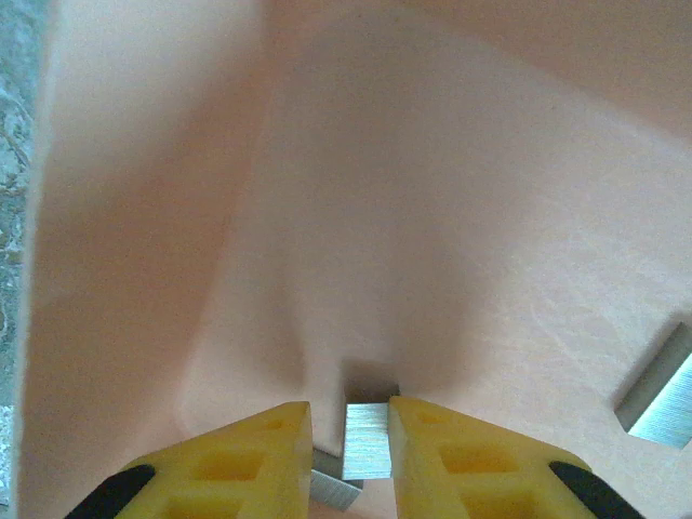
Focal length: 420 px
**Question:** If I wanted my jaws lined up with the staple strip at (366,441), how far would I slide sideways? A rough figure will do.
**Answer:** Right by 3 millimetres

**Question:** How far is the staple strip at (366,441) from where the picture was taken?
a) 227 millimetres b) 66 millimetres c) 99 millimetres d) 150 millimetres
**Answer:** c) 99 millimetres

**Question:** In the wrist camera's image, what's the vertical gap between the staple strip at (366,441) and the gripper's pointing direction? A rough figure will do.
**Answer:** Down by 9 millimetres

